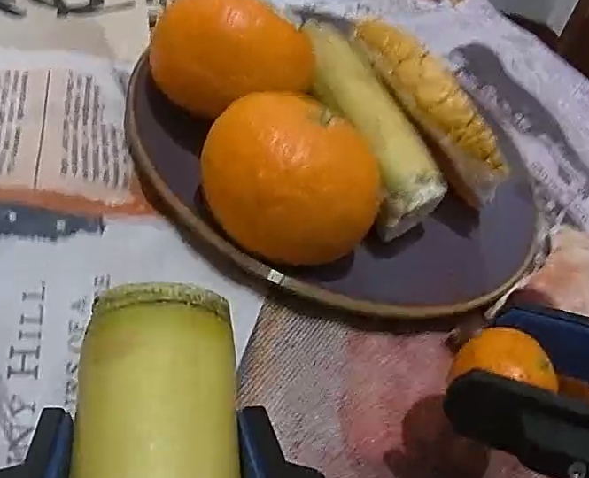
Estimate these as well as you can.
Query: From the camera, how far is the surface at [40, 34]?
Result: Close to 24 cm.
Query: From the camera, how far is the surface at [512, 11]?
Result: Close to 210 cm.
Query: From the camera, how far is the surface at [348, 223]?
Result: Close to 17 cm.
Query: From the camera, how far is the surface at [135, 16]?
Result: Close to 28 cm.
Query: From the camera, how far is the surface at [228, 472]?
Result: Close to 10 cm.
